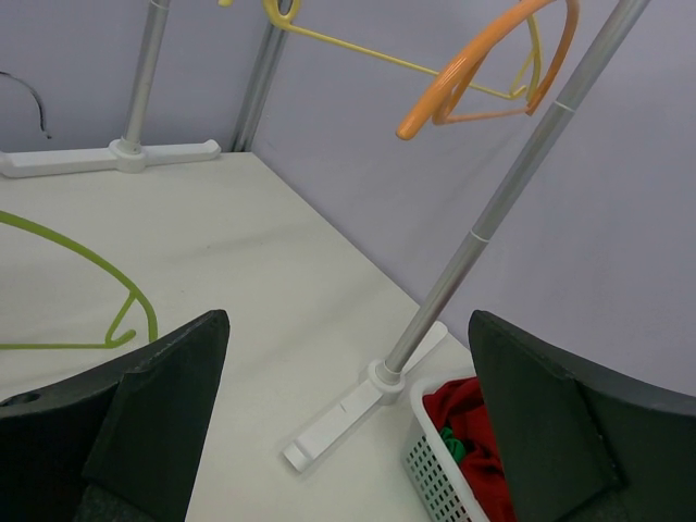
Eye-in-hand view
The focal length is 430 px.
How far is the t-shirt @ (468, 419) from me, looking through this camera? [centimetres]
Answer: Roughly 42.9 cm
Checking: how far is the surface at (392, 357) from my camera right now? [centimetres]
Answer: Roughly 53.8 cm
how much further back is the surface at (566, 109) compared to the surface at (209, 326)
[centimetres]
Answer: Roughly 23.3 cm
